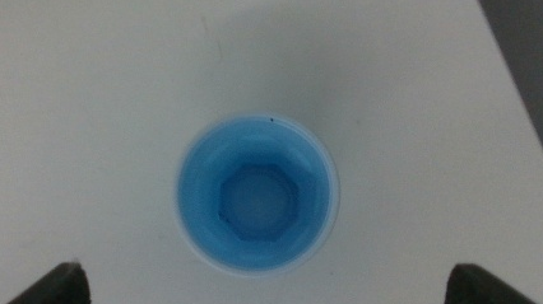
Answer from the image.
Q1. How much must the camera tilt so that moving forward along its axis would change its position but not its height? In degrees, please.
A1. 80°

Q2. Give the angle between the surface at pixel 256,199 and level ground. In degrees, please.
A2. 4°

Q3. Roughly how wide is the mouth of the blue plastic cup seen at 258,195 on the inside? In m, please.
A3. 0.06 meters

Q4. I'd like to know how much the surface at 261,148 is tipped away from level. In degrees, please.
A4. 84°

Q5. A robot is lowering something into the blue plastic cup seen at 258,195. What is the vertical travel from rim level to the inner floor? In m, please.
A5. 0.08 meters

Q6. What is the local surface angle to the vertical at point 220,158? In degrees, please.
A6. 6°

